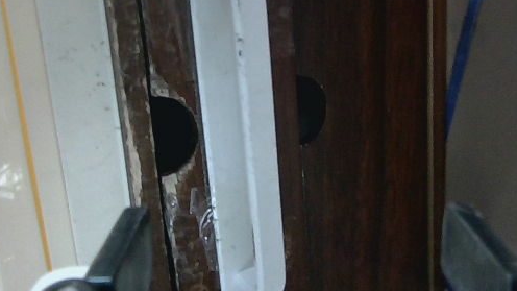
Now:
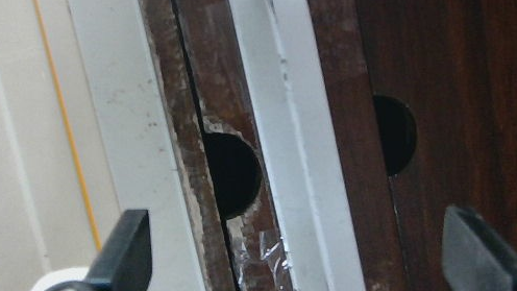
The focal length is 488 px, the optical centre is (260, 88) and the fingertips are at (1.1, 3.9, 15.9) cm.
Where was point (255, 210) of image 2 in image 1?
[189, 169]
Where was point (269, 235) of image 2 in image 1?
[199, 191]
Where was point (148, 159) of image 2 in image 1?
[94, 116]
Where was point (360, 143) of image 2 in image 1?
[281, 115]
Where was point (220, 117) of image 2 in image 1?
[167, 82]
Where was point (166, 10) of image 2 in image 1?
out of view
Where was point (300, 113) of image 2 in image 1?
[249, 86]
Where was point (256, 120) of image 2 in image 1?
[200, 88]
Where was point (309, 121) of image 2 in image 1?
[255, 94]
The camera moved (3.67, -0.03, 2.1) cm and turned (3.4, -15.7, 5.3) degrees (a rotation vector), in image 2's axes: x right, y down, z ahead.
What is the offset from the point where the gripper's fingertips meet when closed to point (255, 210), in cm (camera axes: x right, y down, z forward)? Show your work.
Same point in image 1: (189, 169)
Lens distortion: small
Without the rotation = (189, 169) rotated by (-3.4, 15.7, -5.3) degrees = (333, 199)
Disparity in x = 333 − 255 = 78 px
Pixels from centre = 333 − 260 = 73 px
Depth = (focal length × move right − pixels from centre × move ahead) / disparity = (488 × 3.67 − 73 × 2.1) / 78 = (1790.96 − 153.3) / 78 = 1637.66 / 78 = 21.0 cm
Right of the camera = (x − centre x) × depth / focal length = (255 − 260) × 21.0 / 488 = -0.2 cm
Down from the camera = (y − centre y) × depth / focal length = (210 − 88) × 21.0 / 488 = 5.2 cm
From the fingertips = (right, down, depth) − fingertips = (-0.2, 5.2, 21.0) − (1.1, 3.9, 15.9) = (-1.3, 1.3, 5.1) cm
Between the fingers? no
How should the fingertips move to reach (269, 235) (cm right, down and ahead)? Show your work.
Same point in image 1: (199, 191)
Lens distortion: small
Without the rotation = (199, 191) rotated by (-3.4, 15.7, -5.3) degrees = (345, 222)
Disparity in x = 345 − 269 = 76 px
Pixels from centre = 345 − 260 = 85 px
Depth = (focal length × move right − pixels from centre × move ahead) / disparity = (488 × 3.67 − 85 × 2.1) / 76 = (1790.96 − 178.5) / 76 = 1612.46 / 76 = 21.2 cm
Right of the camera = (x − centre x) × depth / focal length = (269 − 260) × 21.2 / 488 = 0.4 cm
Down from the camera = (y − centre y) × depth / focal length = (235 − 88) × 21.2 / 488 = 6.4 cm
From the fingertips = (right, down, depth) − fingertips = (0.4, 6.4, 21.2) − (1.1, 3.9, 15.9) = (-0.7, 2.5, 5.3) cm
Between the fingers? no
